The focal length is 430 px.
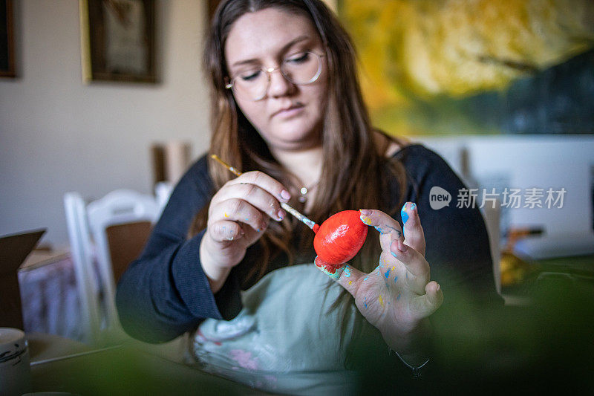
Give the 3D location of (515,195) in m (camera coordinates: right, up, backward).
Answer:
(0.19, 0.00, -0.39)

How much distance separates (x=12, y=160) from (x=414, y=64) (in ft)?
6.37

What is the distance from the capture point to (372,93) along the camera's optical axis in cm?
222

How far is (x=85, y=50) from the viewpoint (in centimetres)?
60

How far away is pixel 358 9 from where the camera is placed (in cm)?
221

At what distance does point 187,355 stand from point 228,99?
11.5 inches

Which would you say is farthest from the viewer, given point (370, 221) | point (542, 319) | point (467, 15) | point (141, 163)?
point (467, 15)

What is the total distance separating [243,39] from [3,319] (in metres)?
0.39

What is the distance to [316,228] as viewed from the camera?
14.1 inches

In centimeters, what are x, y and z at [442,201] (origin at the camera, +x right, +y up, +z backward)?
(15, 0, -44)

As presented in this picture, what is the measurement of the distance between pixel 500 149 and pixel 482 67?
361mm

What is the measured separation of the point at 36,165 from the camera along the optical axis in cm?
59

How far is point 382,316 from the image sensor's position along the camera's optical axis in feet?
1.14

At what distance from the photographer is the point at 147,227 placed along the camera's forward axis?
3.41 feet

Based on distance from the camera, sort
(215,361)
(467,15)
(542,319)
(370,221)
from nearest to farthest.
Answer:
1. (370,221)
2. (542,319)
3. (215,361)
4. (467,15)

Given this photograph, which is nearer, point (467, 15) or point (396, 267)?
point (396, 267)

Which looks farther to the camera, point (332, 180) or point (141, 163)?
point (141, 163)

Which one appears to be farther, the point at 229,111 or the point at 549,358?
the point at 229,111

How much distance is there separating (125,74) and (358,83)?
51 centimetres

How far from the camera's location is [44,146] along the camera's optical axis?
0.63 m

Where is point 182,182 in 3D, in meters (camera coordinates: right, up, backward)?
(-0.18, 0.02, -0.68)

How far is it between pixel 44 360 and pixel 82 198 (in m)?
0.51

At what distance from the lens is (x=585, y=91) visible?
3.35ft
